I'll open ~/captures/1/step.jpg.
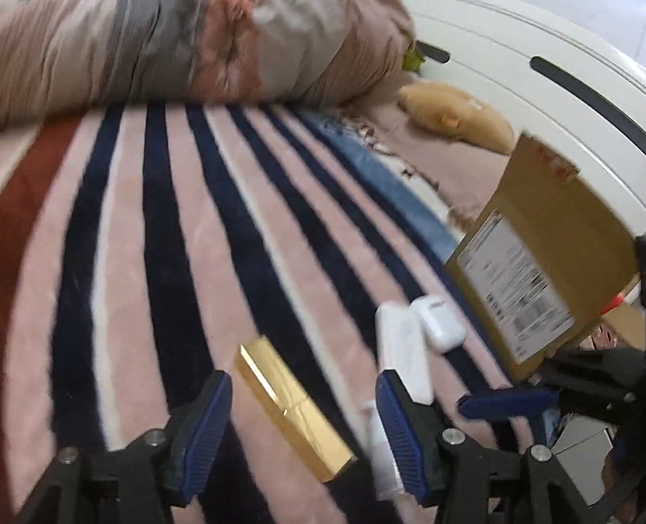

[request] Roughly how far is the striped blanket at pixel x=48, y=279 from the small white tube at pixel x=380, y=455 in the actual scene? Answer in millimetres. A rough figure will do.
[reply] 242 mm
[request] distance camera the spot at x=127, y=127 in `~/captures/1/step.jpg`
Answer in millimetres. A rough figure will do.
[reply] 355 mm
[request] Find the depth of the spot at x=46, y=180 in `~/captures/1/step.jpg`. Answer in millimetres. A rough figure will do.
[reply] 226 mm
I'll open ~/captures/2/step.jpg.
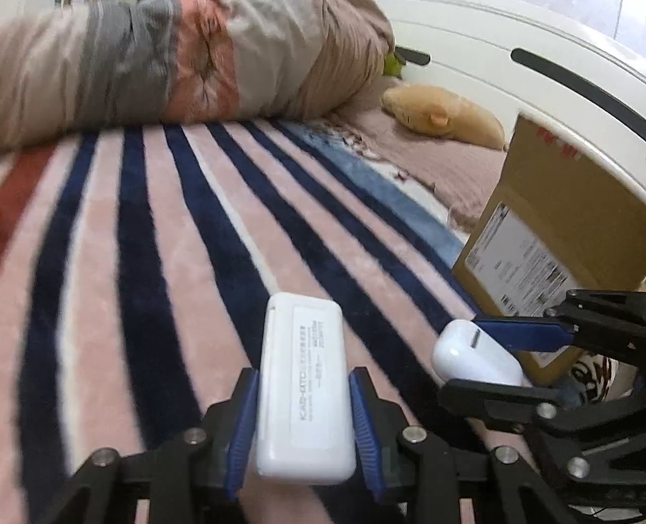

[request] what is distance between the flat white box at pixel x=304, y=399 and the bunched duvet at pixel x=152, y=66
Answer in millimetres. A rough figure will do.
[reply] 492 mm
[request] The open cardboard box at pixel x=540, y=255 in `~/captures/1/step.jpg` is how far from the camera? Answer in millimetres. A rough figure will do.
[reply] 221 mm
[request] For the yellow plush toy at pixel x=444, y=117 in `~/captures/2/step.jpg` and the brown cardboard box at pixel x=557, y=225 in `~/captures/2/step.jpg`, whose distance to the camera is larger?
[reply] the yellow plush toy
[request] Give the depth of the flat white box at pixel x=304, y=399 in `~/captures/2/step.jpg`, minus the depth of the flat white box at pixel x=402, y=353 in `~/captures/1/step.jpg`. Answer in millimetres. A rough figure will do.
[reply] -102 mm
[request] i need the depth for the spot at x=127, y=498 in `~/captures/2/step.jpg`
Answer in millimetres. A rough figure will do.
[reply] 52 mm
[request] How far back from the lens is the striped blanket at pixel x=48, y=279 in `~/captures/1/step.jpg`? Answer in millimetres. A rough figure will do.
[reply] 157 mm
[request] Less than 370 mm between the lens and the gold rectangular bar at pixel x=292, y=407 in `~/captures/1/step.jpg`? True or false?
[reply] true
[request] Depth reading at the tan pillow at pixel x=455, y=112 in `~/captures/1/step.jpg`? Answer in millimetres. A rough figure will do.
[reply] 491 mm
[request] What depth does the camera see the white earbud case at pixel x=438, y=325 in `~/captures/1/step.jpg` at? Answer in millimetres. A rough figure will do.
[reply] 240 mm
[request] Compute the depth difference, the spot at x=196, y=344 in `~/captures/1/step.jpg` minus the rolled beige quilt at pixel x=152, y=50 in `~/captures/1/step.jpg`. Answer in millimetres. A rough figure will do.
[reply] -167 mm
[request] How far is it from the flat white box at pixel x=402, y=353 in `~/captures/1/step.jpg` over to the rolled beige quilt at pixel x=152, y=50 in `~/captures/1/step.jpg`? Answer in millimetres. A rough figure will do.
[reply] 509 mm
